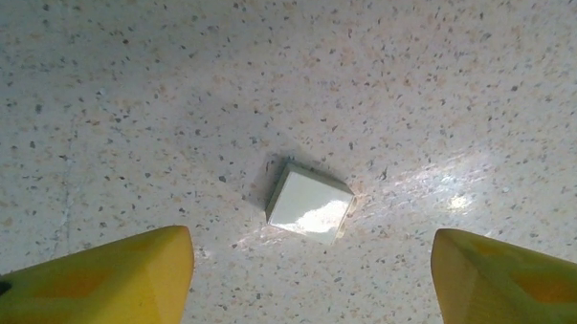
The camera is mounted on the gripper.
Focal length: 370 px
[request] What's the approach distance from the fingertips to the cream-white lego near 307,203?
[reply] 3.3 in
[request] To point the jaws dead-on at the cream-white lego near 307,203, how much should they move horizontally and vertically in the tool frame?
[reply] 0.1 in left, then 2.3 in down
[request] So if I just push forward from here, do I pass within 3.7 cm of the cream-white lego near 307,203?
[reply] No
